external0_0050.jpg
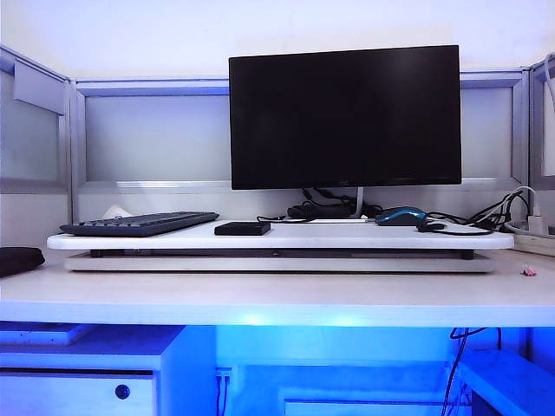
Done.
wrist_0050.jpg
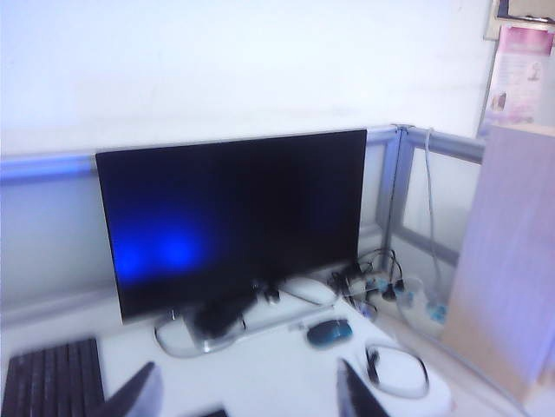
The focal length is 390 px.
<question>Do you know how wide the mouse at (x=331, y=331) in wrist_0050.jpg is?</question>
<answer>5.1cm.</answer>
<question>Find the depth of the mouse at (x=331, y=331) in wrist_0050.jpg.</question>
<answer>80.2cm.</answer>
